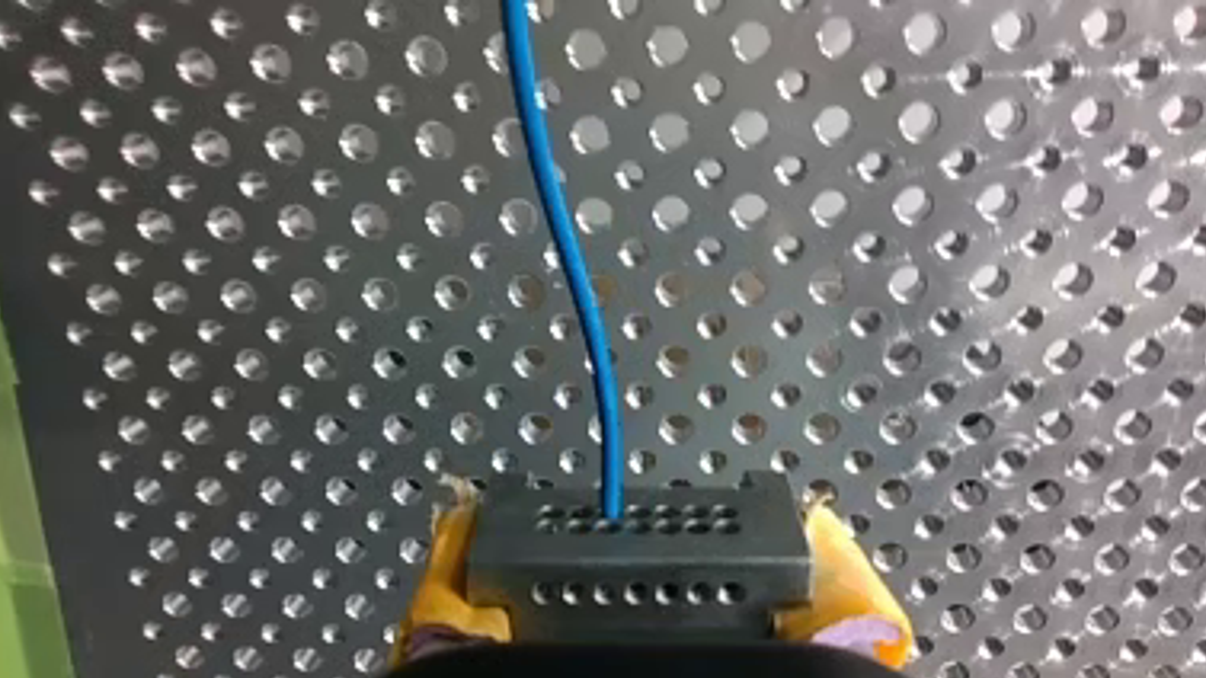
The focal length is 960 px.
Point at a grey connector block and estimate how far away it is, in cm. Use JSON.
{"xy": [676, 574], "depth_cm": 11.5}
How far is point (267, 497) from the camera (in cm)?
29.2
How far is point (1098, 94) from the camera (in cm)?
22.8
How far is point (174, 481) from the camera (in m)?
0.291
